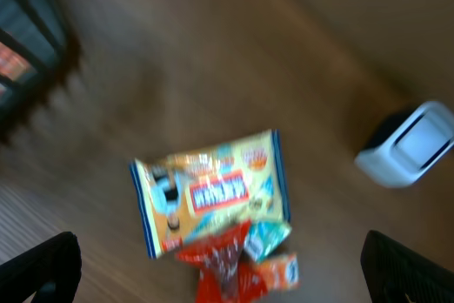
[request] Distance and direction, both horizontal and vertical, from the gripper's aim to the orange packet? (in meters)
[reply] right by 0.087; down by 0.289
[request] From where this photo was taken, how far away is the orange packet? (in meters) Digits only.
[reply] 0.435
